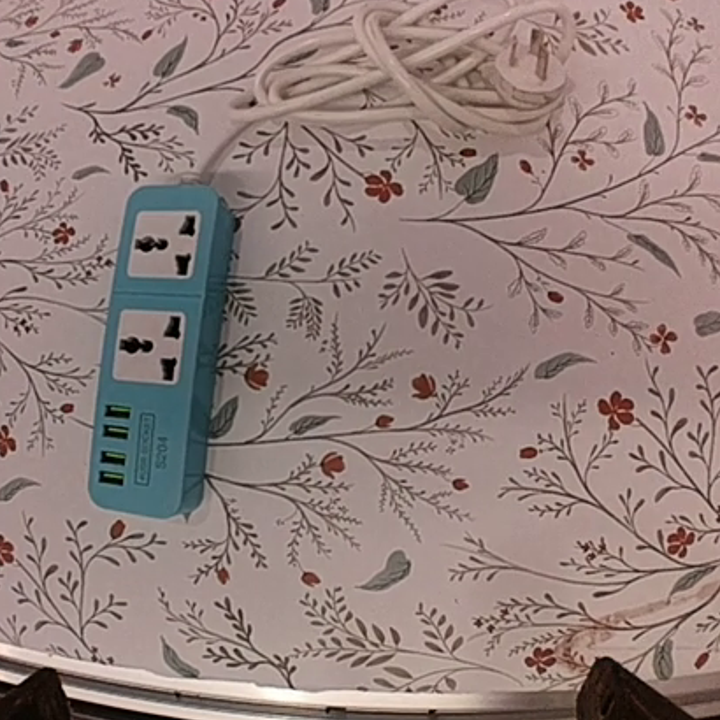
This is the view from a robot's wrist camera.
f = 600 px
Passing an item from the spot of the plug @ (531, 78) to the spot of the blue power strip, which image direction does it move: right or left? left
Suppose the blue power strip is dragged straight away from the plug. Which way does it move in the camera's view, left or right? left
If a waterline drawn on the image rose steadily from its bottom edge, which of the plug or the blue power strip would it reach last? the plug
